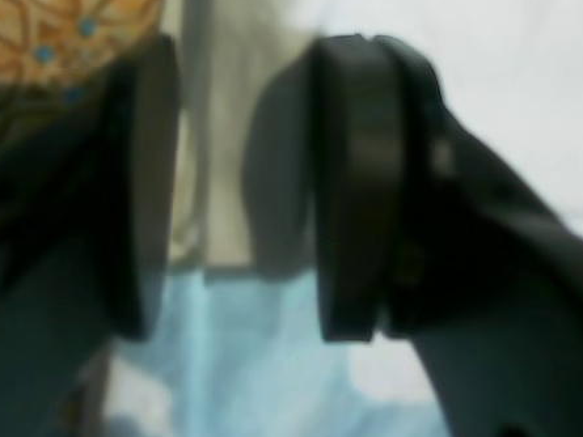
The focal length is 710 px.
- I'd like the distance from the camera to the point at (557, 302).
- I'd say 7.0 centimetres.
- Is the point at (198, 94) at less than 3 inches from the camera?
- No
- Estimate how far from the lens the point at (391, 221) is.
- Depth: 9.0 centimetres.
